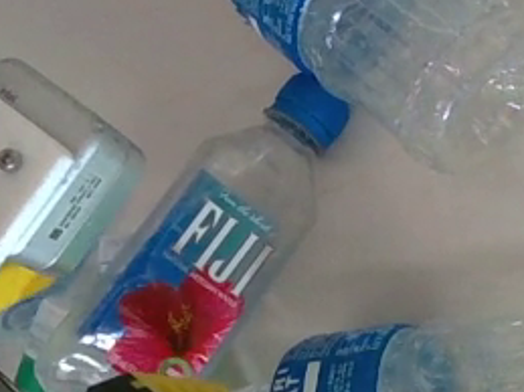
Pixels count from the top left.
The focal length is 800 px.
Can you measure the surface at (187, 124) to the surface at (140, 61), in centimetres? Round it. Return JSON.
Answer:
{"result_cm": 5}
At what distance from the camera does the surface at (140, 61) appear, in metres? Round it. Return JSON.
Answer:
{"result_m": 0.43}
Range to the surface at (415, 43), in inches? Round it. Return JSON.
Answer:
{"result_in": 10}
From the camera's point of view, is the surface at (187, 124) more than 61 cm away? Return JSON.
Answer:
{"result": false}
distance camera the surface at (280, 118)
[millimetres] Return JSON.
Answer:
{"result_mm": 333}
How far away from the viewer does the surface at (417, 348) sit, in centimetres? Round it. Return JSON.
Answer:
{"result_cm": 26}
